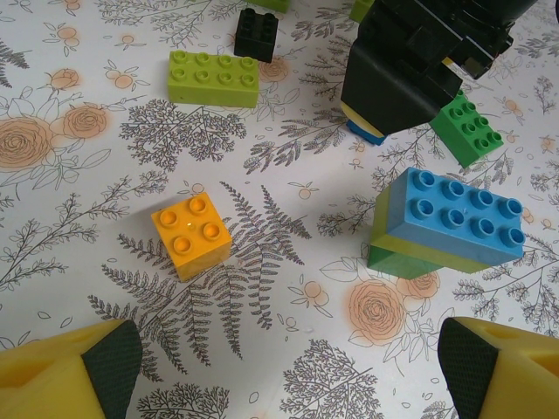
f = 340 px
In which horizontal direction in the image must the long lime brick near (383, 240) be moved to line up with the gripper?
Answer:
left
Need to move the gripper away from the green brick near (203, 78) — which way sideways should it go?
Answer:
right
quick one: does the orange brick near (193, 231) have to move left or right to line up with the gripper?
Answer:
right
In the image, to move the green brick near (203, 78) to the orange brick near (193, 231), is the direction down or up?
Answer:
down
